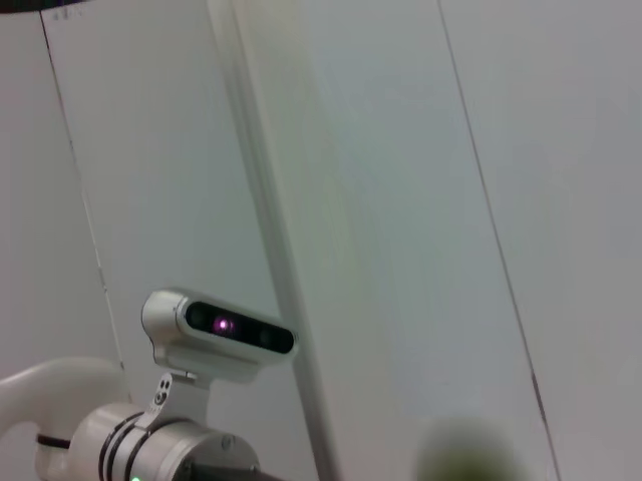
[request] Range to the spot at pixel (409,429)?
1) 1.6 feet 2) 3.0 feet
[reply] 2
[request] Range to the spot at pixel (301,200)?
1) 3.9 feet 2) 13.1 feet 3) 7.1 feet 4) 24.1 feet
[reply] 1
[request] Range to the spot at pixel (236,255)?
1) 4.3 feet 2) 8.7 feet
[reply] 1
